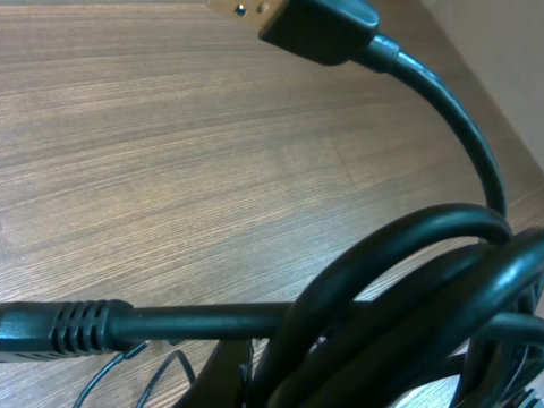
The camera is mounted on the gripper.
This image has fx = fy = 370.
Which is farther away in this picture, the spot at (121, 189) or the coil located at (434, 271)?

the spot at (121, 189)

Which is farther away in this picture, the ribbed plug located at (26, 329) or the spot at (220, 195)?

the spot at (220, 195)

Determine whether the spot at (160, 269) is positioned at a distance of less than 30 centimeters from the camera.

no

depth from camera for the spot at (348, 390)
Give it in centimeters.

6.0 centimeters

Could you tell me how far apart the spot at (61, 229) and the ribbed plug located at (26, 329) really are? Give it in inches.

13.0 inches

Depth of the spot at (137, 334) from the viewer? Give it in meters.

0.089 meters

